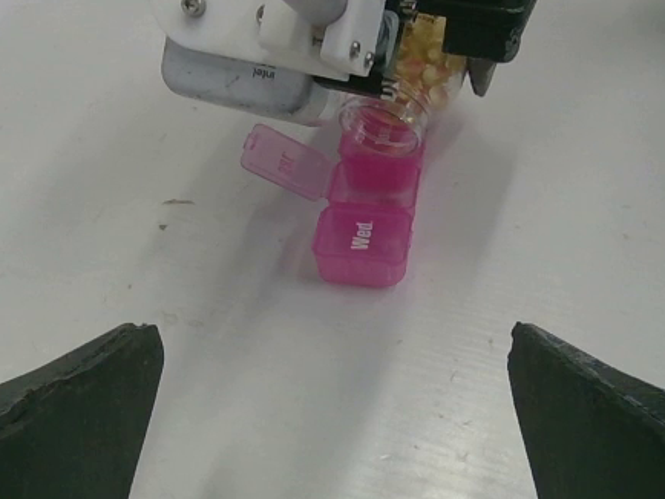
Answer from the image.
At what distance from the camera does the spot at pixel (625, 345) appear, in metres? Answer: I'd say 0.233 m.
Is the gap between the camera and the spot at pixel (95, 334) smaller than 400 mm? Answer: yes
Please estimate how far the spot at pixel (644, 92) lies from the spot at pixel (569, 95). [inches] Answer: It comes to 1.5 in.
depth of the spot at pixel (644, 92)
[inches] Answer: Close to 12.5 in.
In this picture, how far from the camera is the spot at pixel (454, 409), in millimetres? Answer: I'd estimate 224 mm.
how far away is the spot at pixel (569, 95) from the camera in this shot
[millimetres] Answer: That's 320 mm.
